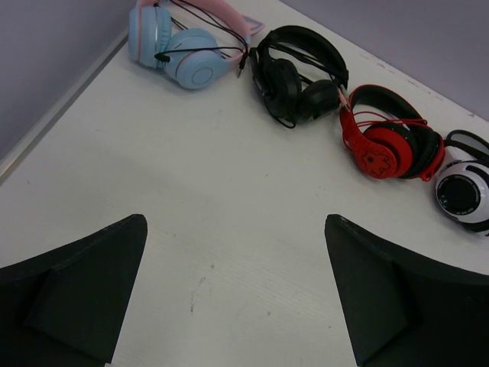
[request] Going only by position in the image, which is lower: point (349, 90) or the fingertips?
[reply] the fingertips
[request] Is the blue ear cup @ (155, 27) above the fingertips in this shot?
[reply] yes
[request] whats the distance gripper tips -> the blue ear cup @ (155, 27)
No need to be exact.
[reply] 0.35 m
